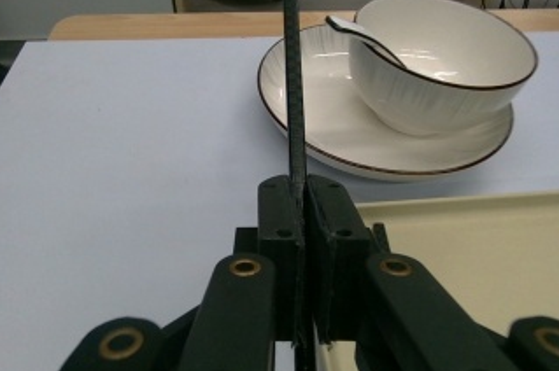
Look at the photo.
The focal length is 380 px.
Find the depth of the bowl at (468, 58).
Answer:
27.4cm.
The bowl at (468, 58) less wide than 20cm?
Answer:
Yes.
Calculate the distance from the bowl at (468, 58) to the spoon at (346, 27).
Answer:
12.4cm.
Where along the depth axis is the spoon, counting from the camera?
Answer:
20.7cm.
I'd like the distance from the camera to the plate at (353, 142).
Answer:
26.7cm.
